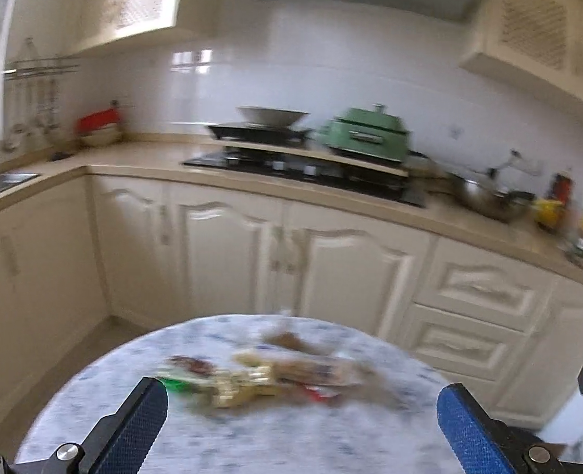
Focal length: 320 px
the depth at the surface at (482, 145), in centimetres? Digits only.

124

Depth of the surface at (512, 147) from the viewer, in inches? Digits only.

47

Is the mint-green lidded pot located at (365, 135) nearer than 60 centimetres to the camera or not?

No

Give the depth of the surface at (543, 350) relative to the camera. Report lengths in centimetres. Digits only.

89

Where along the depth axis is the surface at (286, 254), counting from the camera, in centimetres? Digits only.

103

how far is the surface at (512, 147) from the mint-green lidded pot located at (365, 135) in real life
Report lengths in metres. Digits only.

0.82

